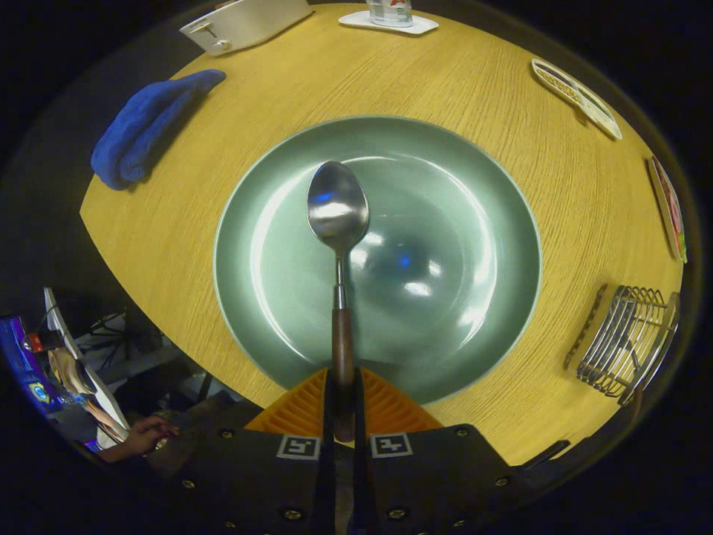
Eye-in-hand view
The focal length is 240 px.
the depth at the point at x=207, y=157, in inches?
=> 6.5 inches
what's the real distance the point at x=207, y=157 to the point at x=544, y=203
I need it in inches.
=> 11.4 inches
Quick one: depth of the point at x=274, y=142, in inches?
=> 6.2 inches
